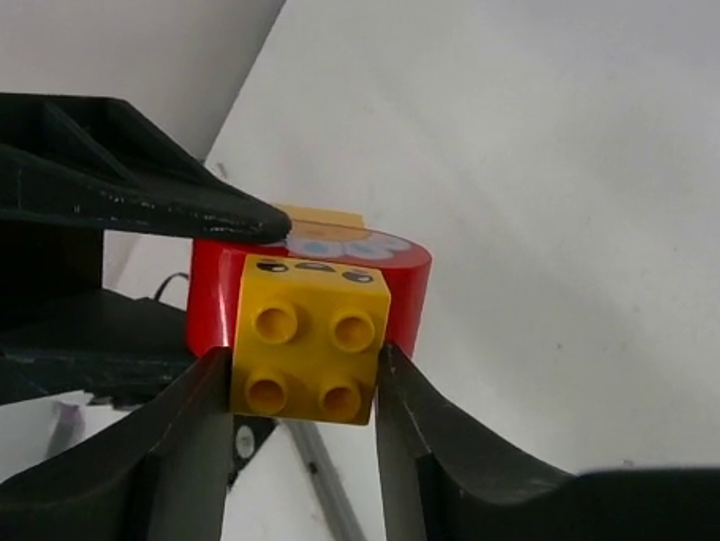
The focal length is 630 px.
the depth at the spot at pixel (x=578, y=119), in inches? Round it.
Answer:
About 14 in.
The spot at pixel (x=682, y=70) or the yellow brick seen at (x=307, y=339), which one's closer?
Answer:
The yellow brick seen at (x=307, y=339).
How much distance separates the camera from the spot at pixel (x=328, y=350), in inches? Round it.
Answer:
About 5 in.
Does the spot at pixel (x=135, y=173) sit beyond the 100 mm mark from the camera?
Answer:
Yes.
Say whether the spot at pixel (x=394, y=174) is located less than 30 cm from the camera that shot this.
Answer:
No.
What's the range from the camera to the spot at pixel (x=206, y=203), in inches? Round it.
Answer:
About 6 in.
